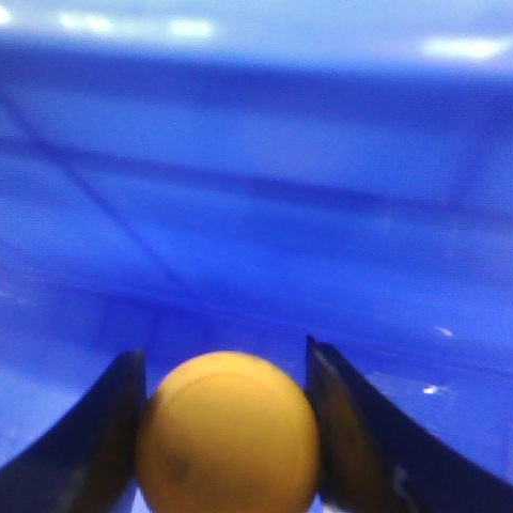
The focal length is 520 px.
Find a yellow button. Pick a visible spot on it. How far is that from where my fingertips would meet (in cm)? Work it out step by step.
Where the fingertips would meet: at (226, 387), depth ≈ 11.7 cm
Yellow button: at (227, 444), depth ≈ 9.3 cm
Forward = object depth − fingertip depth = 9.3 − 11.7 = -2.4 cm
Right of the fingertips ≈ 0.0 cm
Down from the fingertips ≈ 0.3 cm
Total distance = √(forward² + right² + down²) = √((-2.4)² + 0.0² + 0.3²) = 2.4 cm
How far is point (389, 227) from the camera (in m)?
0.090
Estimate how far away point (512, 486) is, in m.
0.065
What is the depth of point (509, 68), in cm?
5.2
